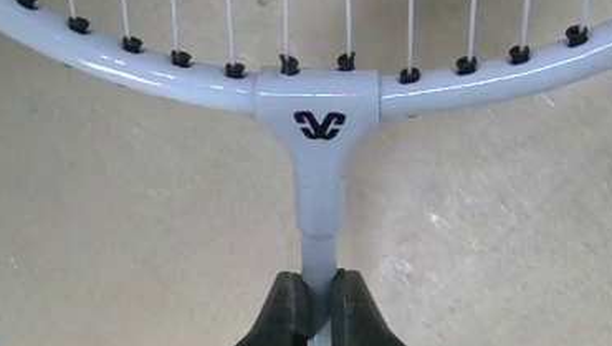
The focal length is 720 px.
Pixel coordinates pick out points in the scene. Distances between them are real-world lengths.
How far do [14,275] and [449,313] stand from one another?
13.2cm

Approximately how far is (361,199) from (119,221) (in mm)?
70

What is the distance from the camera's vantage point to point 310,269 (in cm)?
13.4

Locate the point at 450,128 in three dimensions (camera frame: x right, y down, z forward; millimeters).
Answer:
(35, -11, 175)

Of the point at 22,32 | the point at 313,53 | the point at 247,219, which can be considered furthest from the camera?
the point at 247,219

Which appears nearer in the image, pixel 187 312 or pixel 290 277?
pixel 290 277

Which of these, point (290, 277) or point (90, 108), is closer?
point (290, 277)

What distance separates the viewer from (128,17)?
0.585 feet

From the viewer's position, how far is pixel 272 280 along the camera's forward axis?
0.204 meters

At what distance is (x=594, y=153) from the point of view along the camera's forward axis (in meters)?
0.171

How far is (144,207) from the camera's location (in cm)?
20.2

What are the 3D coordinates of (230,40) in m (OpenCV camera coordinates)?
(-0.018, -0.032, 0.176)

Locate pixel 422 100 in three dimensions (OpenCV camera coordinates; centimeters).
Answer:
(1.9, -1.2, 11.7)

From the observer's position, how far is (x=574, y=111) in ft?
0.550

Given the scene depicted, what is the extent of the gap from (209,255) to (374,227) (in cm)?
4.9

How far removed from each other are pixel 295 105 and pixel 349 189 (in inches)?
2.85

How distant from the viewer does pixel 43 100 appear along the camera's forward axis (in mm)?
193

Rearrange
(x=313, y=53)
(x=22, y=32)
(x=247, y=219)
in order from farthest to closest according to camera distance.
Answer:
1. (x=247, y=219)
2. (x=313, y=53)
3. (x=22, y=32)

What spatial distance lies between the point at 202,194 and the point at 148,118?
0.082 feet

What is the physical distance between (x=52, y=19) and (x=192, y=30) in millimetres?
60

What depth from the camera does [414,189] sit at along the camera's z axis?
184 millimetres

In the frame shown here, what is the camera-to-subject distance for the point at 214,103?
120 millimetres

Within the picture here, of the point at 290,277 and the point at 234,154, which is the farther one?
the point at 234,154
